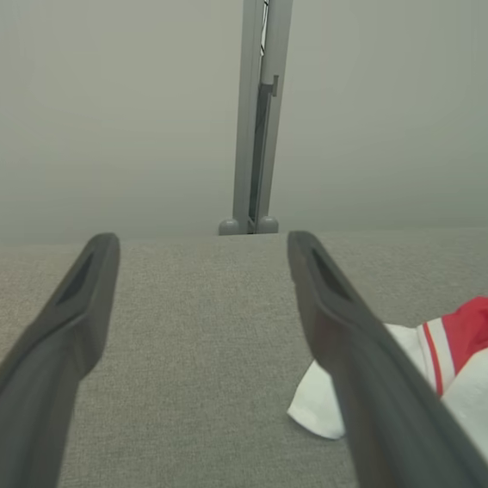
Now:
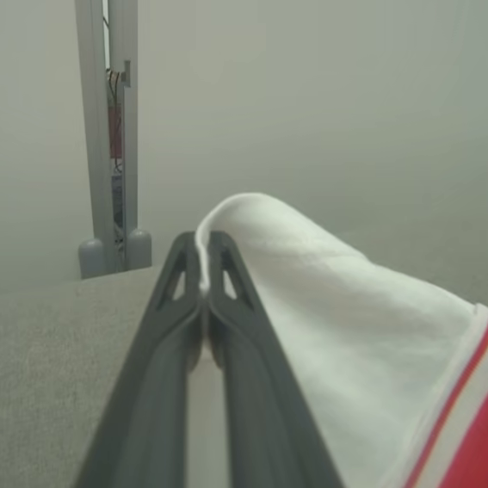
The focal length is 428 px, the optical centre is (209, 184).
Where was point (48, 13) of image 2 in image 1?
[220, 39]
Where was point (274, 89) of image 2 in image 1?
[400, 103]
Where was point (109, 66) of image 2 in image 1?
[260, 81]
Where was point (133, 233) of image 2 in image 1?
[264, 219]
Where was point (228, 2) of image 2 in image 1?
[362, 28]
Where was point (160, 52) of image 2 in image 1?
[301, 69]
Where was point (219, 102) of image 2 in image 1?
[348, 113]
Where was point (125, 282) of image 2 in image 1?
[266, 237]
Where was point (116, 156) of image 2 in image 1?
[258, 153]
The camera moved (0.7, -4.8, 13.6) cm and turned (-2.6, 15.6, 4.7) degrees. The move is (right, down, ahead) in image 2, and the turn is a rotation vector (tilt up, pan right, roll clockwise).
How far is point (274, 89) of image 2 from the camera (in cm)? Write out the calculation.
Match in image 1: (400, 103)
Lens distortion: small
Without the rotation = (400, 103) rotated by (2.6, -15.6, -4.7) degrees = (266, 80)
Shift in y = 80 - 89 = -9 px, too small to triangulate
Depth by eye: about 64.9 cm
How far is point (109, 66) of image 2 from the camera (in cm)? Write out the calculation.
Match in image 1: (260, 81)
Lens distortion: small
Without the rotation = (260, 81) rotated by (2.6, -15.6, -4.7) degrees = (133, 60)
Shift in x = 133 - 109 = 24 px
Pixels from centre = 133 - 209 = -76 px
Depth = (focal length * move right - pixels from centre * move ahead) / shift = (428 * 0.7 - (-76) * 13.6) / 24 = (299.6 - (-1033.6)) / 24 = 1333.2 / 24 = 55.6 cm
